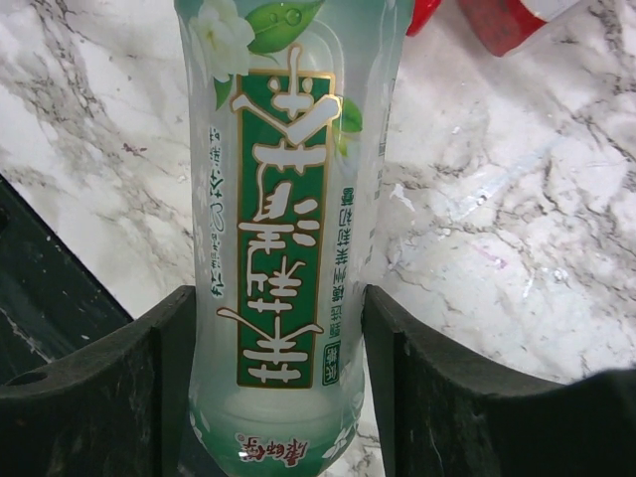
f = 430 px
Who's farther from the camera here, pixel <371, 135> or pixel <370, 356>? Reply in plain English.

In terms of distance to the camera, between pixel <371, 135> and pixel <370, 356> the larger belongs to pixel <370, 356>.

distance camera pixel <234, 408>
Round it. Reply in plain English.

Pixel <234, 408> sits 12 cm from the camera.

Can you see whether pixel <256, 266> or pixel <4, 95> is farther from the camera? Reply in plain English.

Of the two, pixel <256, 266> and pixel <4, 95>, the farther is pixel <4, 95>.

